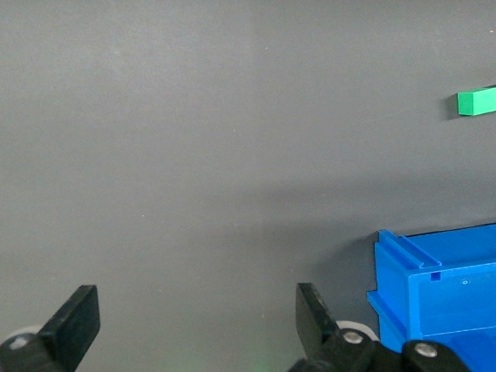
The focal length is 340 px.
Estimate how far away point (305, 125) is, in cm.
54.4
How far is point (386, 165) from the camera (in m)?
0.557
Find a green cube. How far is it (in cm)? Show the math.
Pixel: (477, 101)
Edge pixels: (474, 89), (479, 114)
Size in pixels = √((479 - 474)² + (114 - 89)²) = 25 px
True size ≈ 4.0 cm
Distance = focal length × true size / size in pixels = 340 × 4.0 / 25 = 54.4 cm
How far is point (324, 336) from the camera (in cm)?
11.3
